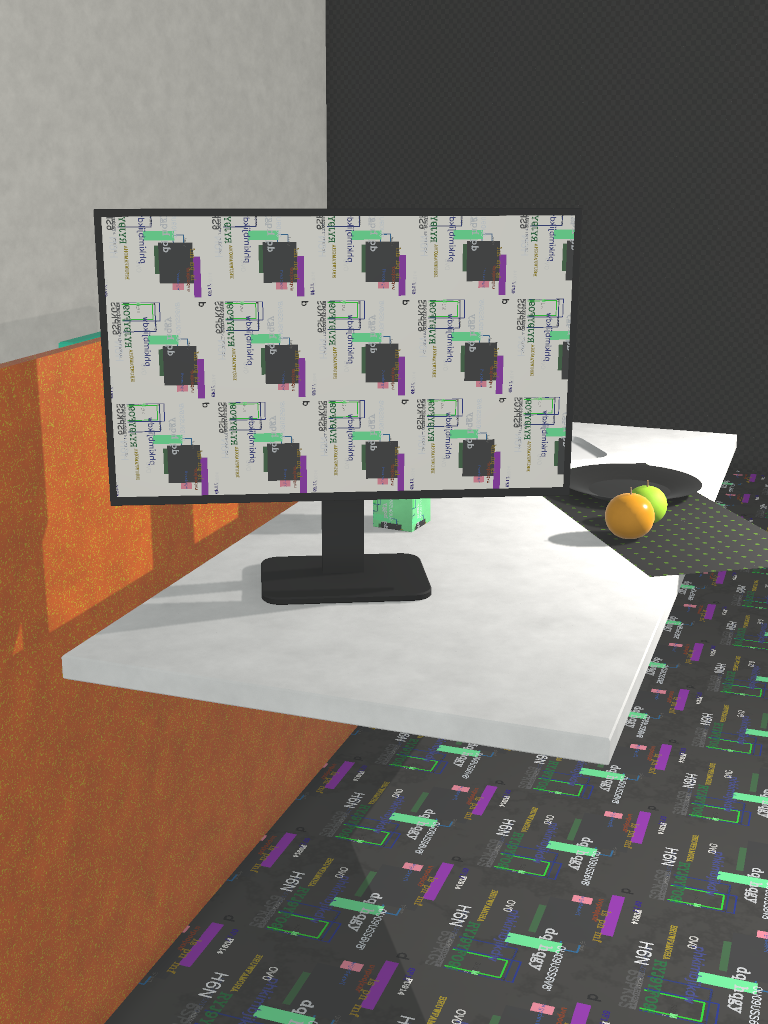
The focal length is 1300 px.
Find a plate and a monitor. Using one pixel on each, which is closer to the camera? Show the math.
Plate: at (631, 476), depth ≈ 223.7 cm
Monitor: at (337, 367), depth ≈ 164.7 cm
Comparison: 164.7 < 223.7
Closer to the camera: monitor
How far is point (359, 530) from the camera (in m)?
1.721
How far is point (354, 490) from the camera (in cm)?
169.5
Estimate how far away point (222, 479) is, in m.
1.673
